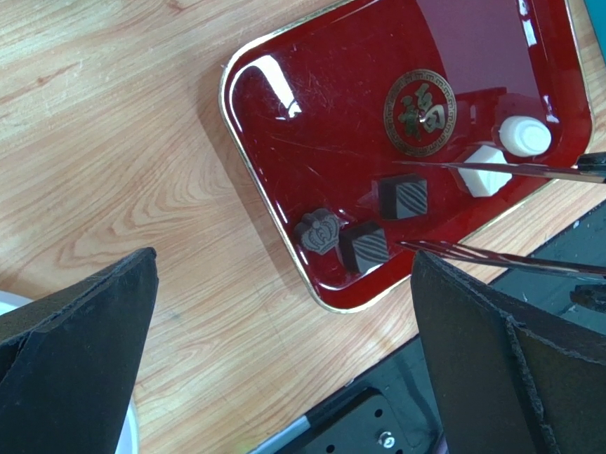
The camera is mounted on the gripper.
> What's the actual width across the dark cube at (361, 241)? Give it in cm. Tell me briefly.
Best guess: 2.9 cm.
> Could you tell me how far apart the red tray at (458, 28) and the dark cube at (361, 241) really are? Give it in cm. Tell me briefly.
About 15.1 cm apart.
